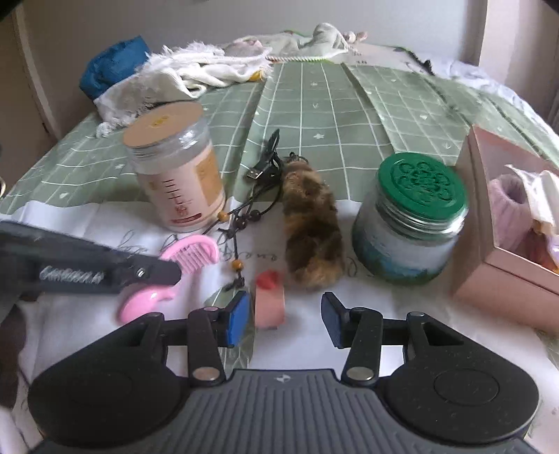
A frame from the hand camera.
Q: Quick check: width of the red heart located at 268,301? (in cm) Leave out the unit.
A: 2.0
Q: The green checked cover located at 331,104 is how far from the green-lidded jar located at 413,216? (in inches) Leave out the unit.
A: 12.1
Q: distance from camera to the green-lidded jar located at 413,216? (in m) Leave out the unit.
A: 0.139
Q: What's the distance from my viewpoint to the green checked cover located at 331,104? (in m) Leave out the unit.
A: 0.375
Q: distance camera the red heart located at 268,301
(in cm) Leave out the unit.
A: 17.4
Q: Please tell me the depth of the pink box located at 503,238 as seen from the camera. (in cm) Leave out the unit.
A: 17.2
